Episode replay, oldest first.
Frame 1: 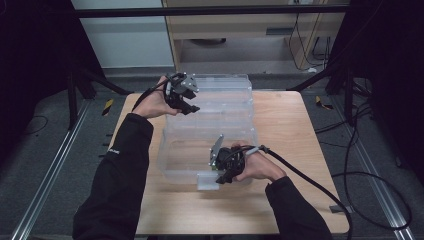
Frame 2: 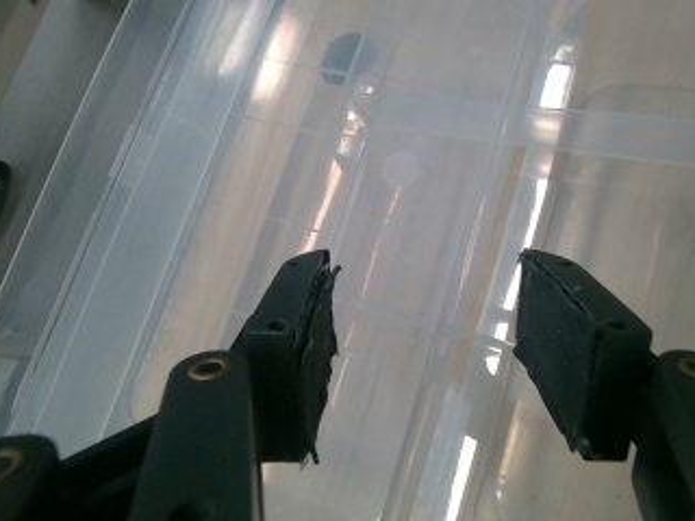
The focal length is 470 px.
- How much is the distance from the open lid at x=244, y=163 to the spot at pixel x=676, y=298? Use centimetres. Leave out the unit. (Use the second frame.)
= 33.0
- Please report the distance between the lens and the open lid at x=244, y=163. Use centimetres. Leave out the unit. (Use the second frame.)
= 40.8
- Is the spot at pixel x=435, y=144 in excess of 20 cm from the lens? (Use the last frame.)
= Yes
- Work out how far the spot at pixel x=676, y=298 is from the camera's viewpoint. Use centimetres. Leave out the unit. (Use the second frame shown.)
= 25.3
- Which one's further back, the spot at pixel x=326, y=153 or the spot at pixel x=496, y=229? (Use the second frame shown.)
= spot at pixel x=326, y=153
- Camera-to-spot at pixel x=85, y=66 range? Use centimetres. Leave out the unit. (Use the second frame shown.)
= 156.6
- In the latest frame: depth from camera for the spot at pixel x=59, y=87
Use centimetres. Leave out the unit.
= 158.9
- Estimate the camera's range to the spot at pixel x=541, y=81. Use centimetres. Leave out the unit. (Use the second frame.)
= 31.8
